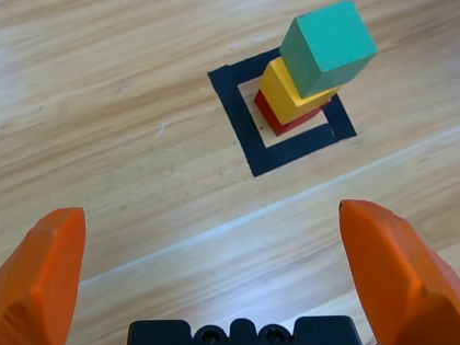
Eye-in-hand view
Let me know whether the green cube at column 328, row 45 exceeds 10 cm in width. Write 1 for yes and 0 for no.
0

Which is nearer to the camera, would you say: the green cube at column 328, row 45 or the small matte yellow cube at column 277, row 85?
The nearer one is the green cube.

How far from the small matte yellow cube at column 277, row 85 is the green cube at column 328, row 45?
The distance is about 5.2 cm.

